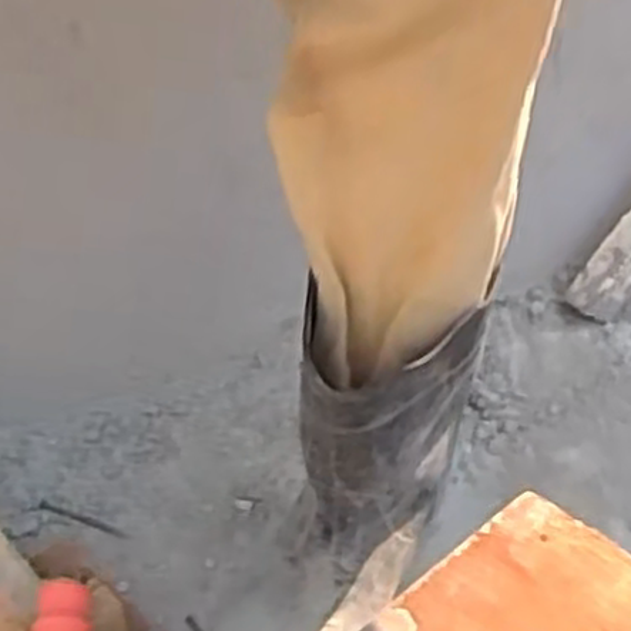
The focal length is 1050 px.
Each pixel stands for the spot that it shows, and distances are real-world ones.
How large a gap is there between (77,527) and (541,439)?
0.369 metres

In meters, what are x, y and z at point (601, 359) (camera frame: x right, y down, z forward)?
(0.247, 0.039, 0.913)

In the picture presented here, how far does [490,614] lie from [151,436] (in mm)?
415

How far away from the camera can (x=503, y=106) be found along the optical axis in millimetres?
481

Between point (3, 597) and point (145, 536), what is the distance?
150mm

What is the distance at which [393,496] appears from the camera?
652mm

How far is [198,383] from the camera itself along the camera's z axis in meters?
0.875

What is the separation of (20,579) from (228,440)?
0.238 m

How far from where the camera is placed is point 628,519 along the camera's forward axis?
0.780 meters

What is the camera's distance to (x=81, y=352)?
0.842 meters

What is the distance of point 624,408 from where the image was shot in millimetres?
870

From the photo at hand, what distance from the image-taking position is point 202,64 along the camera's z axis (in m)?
0.725

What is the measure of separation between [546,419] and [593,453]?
0.155ft

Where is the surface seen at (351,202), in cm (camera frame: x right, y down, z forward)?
(1.7, -5.3, 52.2)

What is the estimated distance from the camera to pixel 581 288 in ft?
3.052

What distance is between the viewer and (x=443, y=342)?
56.5 cm

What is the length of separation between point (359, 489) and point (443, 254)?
165 mm

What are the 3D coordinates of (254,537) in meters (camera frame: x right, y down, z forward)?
(-0.045, 0.164, 0.766)
